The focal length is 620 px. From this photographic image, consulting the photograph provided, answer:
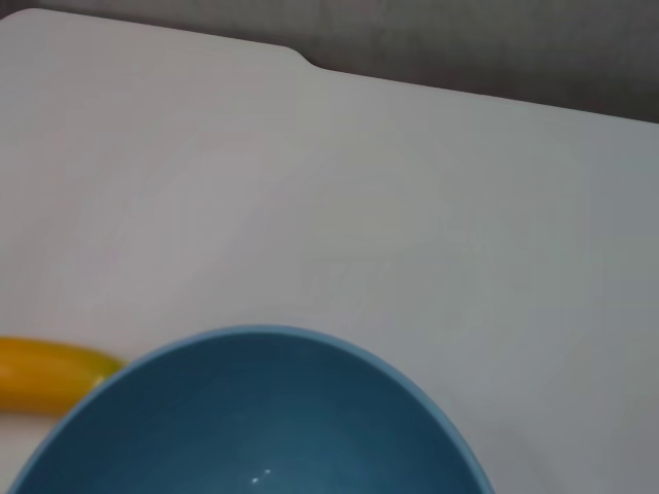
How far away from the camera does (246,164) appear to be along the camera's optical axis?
1.595 ft

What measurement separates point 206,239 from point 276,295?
0.08 meters

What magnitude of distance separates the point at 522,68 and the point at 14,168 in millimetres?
428

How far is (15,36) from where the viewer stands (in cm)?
70.6

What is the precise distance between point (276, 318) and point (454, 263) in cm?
11.4

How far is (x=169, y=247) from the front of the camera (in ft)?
1.41

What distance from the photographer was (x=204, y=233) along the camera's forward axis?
0.43 m

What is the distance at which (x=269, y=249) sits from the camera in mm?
415

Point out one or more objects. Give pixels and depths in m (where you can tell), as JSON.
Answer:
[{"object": "banana", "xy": [47, 373], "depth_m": 0.324}, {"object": "bowl", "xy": [257, 422]}]

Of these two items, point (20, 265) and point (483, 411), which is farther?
point (20, 265)

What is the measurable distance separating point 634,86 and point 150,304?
397 mm

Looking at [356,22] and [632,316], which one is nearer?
[632,316]

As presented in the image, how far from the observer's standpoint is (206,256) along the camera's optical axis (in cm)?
41.8

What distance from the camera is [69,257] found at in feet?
1.43

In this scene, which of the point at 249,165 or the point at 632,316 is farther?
the point at 249,165

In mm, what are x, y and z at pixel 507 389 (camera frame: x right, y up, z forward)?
(87, -72, 319)

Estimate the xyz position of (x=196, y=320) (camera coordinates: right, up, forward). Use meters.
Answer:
(-0.085, -0.044, 0.379)

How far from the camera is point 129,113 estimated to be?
0.56 meters
